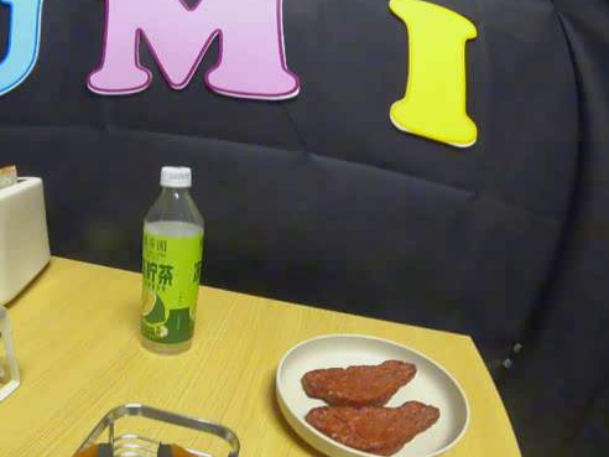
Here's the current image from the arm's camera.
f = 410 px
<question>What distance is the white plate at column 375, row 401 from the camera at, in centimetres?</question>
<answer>34.5 centimetres</answer>
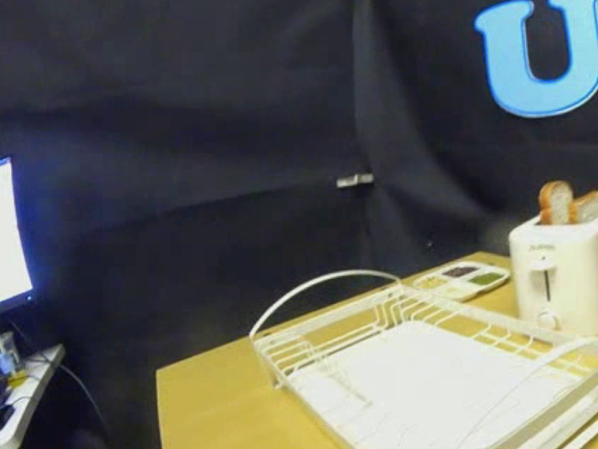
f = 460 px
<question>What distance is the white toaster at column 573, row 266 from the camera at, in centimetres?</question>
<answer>43.5 centimetres</answer>
